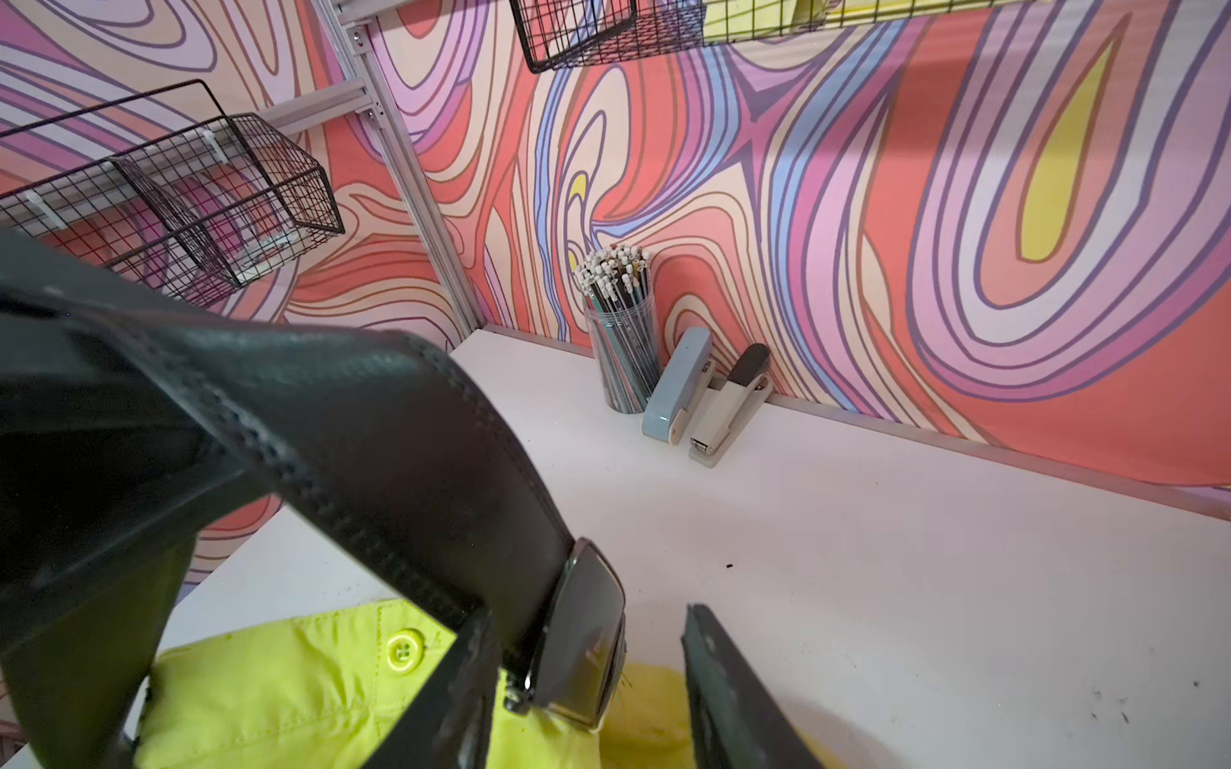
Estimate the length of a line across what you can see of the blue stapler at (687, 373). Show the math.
Actual span ≈ 15.0 cm
Opposite edges: (656, 438), (709, 331)
Span in the image = sqrt((709 - 656)^2 + (438 - 331)^2) = 119 px
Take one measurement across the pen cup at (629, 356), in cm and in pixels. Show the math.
Actual span ≈ 7.3 cm
Opposite edges: (598, 362), (657, 351)
Span in the image = sqrt((657 - 598)^2 + (362 - 351)^2) = 60 px
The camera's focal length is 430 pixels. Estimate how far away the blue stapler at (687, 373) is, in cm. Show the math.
Depth = focal length * actual span / span in the image = 430 * 15.0 / 119 = 54.2 cm
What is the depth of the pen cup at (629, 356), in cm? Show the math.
Depth = focal length * actual span / span in the image = 430 * 7.3 / 60 = 52.3 cm
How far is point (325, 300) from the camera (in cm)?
63.1
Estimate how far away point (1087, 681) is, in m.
0.307
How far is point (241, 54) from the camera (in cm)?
50.4
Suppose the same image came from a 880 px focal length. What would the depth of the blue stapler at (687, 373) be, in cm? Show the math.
Depth = focal length * actual span / span in the image = 880 * 15.0 / 119 = 110.9 cm
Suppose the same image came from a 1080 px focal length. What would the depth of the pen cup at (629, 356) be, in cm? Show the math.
Depth = focal length * actual span / span in the image = 1080 * 7.3 / 60 = 131.4 cm
